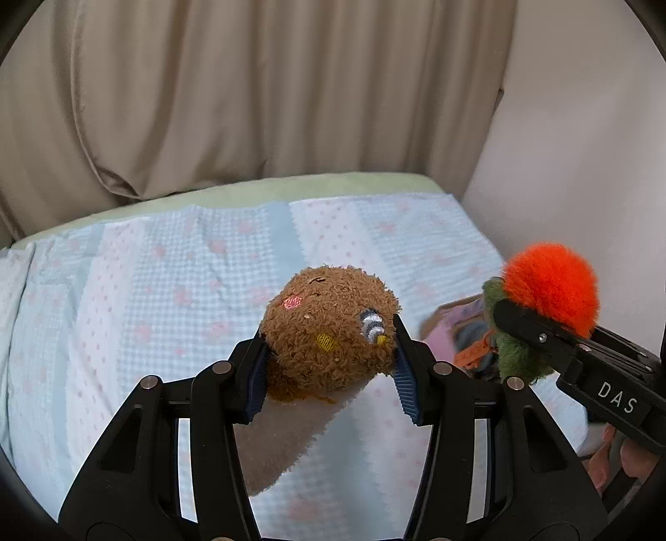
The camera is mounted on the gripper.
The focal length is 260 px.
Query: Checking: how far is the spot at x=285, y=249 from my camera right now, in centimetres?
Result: 58.9 cm
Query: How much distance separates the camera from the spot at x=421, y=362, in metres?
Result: 0.080 m
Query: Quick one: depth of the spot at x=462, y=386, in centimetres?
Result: 6.4 cm
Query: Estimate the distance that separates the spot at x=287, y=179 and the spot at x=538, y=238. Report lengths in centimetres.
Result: 85.4 cm
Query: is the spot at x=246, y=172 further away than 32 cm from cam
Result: yes
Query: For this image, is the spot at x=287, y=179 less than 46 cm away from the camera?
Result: no
